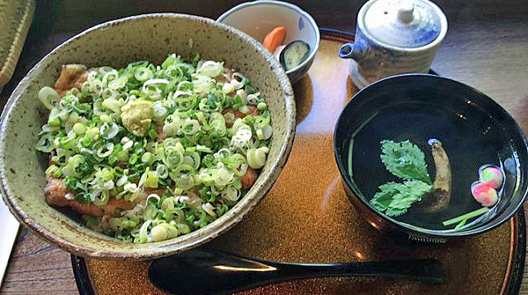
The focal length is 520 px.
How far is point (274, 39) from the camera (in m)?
0.465
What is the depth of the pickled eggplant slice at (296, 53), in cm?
44.1
